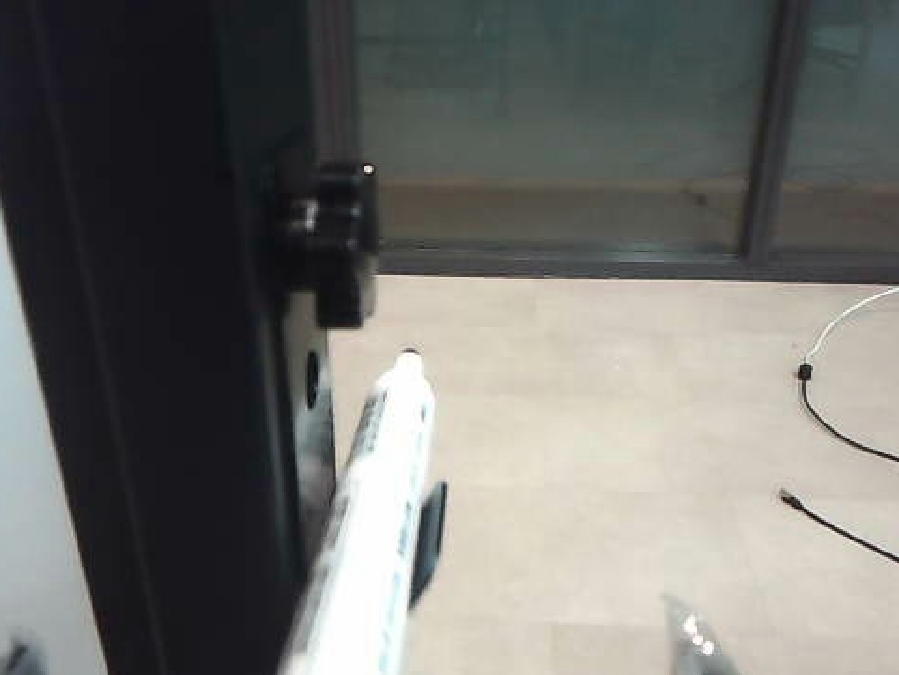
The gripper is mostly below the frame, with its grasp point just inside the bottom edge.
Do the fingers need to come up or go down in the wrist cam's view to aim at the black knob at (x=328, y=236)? Up.
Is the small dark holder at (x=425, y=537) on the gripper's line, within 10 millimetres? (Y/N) N.
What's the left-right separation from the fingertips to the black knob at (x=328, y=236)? 5 millimetres left.
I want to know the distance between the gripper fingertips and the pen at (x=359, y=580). 24 millimetres.
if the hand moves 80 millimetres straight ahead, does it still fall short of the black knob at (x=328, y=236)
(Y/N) N.
